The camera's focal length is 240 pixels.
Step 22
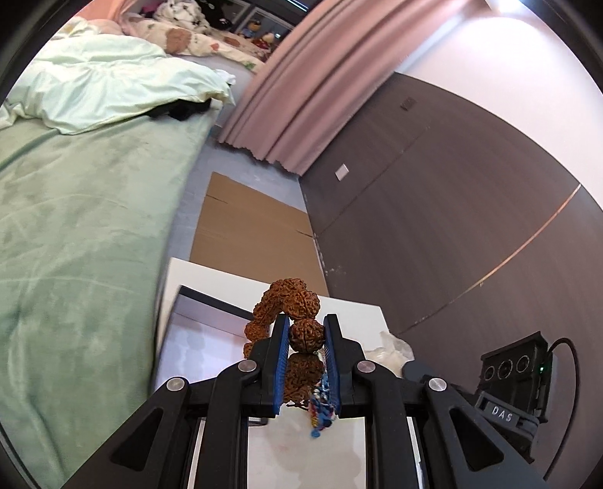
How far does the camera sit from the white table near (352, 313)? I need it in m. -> Around 0.443 m
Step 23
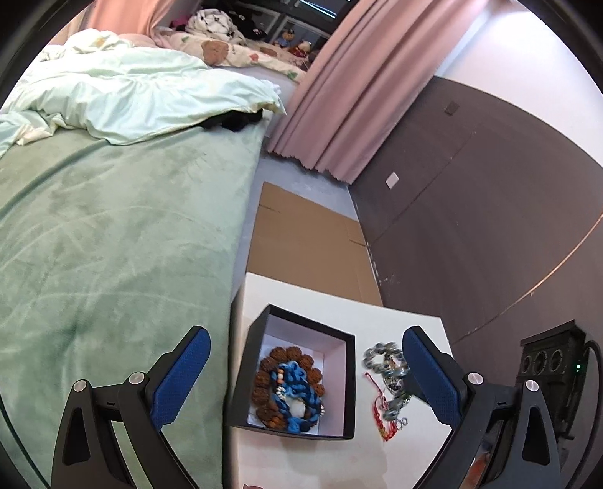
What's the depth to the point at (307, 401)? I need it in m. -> Around 0.195 m
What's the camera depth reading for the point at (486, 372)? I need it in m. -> Around 0.515 m
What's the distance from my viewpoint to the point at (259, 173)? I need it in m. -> Around 1.382 m
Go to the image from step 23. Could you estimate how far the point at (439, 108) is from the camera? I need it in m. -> Around 1.100 m
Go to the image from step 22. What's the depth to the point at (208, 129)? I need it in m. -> Around 0.631 m
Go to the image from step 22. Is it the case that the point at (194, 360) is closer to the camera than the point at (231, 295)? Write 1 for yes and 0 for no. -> 1
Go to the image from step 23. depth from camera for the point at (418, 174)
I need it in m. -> Around 1.168 m
